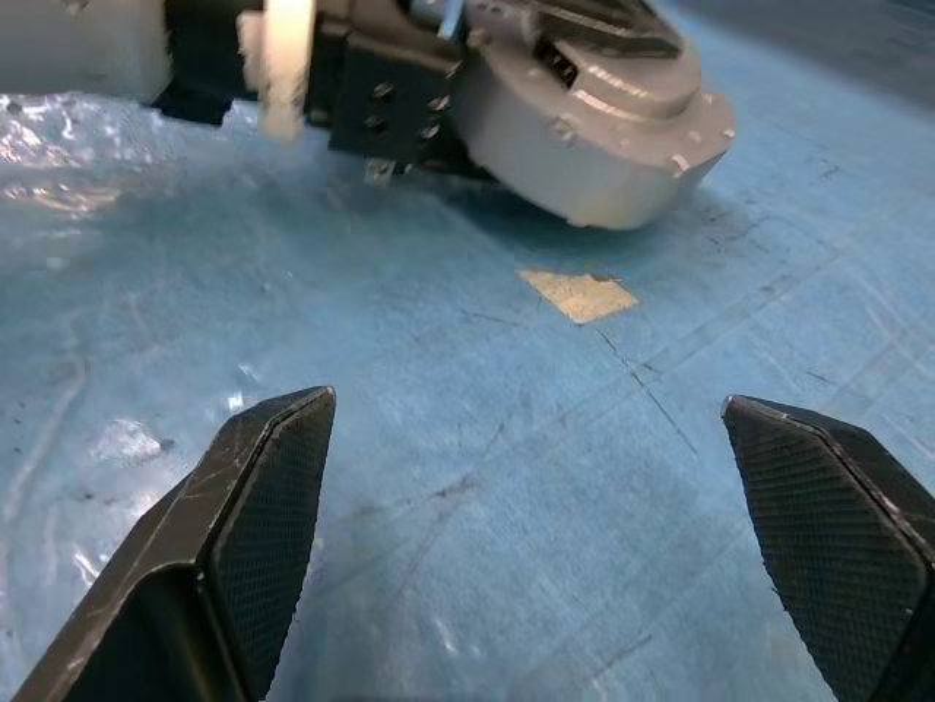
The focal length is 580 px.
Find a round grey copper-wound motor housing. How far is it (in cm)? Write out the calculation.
Pixel: (605, 146)
Endpoints: (568, 222), (603, 48)
Size in pixels = sqrt((603 - 568)^2 + (222 - 48)^2) = 177 px
Physical size: about 4.9 cm
Distance = focal length * physical size / size in pixels = 580 * 4.9 / 177 = 16.1 cm
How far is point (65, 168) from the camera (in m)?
0.187
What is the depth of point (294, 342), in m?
0.149
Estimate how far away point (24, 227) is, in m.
0.165
